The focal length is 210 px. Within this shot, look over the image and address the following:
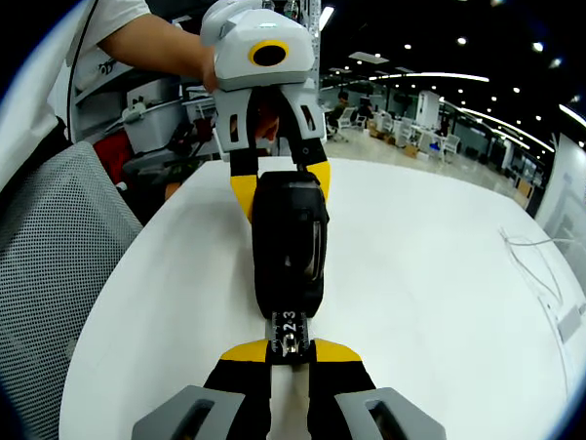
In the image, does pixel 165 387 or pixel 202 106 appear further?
pixel 202 106

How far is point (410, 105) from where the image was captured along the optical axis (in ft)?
13.28

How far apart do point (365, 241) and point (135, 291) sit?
0.24 meters

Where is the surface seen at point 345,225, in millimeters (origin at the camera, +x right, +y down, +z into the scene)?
(61, 6, 235)

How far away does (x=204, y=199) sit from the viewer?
0.954 ft

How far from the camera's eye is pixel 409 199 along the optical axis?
0.31 m

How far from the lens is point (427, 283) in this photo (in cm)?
16.3

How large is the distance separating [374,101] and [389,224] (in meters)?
5.53

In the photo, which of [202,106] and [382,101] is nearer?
[202,106]

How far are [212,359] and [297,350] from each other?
0.187 feet

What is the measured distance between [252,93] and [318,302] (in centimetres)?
17.2

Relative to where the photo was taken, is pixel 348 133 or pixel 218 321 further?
pixel 348 133

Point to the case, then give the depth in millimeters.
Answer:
(290,238), 113 millimeters

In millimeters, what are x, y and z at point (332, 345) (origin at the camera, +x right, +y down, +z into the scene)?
(20, 63, 89)

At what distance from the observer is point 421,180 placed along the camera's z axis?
41.5 centimetres

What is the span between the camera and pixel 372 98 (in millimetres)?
4354

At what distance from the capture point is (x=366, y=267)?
0.591ft

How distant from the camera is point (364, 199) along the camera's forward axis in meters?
0.29
